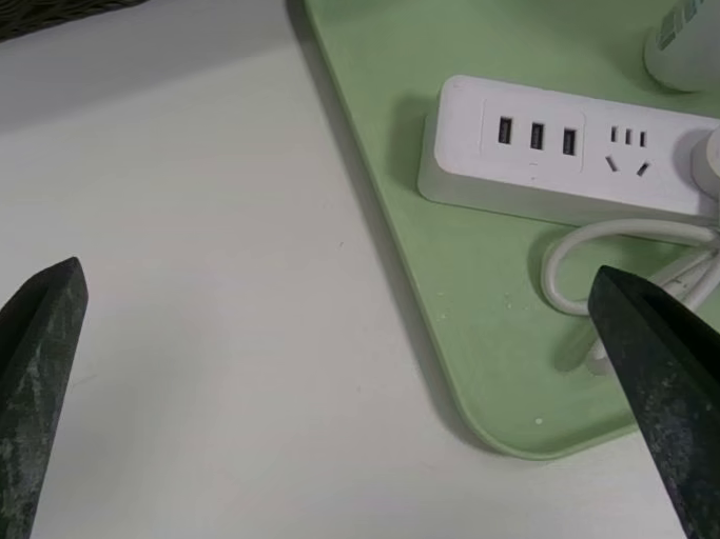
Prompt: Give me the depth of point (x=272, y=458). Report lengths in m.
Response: Estimated at 0.281 meters.

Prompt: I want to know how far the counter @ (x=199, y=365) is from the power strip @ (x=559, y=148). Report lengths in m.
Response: roughly 0.180 meters

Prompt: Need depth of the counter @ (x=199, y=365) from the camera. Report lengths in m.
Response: Around 0.287 meters.

